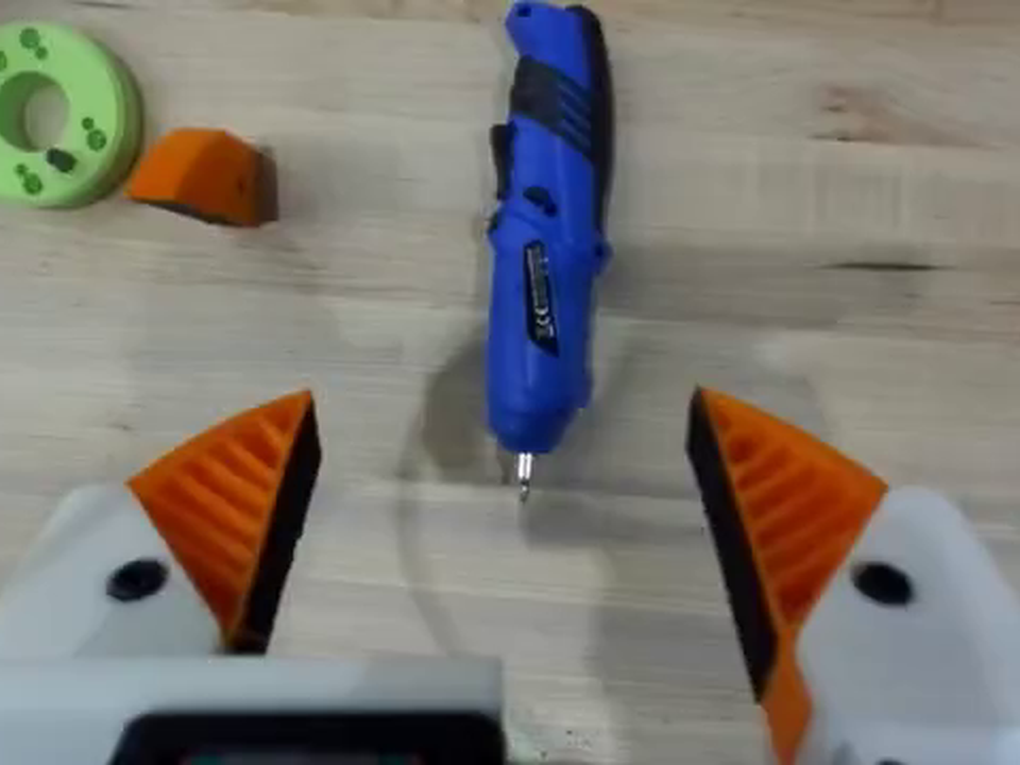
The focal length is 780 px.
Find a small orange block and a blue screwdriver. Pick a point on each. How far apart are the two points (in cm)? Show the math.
Small orange block: pixel (198, 173), depth: about 32.0 cm
Blue screwdriver: pixel (553, 139), depth: about 34.1 cm
Offset across the image: about 14.9 cm
Depth offset = 34.1 - 32.0 = 2.1 cm
Distance = sqrt(offset across the image^2 + depth offset^2) = sqrt(14.9^2 + 2.1^2) = 15.0 cm
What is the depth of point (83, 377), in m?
0.400
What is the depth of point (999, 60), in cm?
36.4
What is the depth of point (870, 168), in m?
0.370
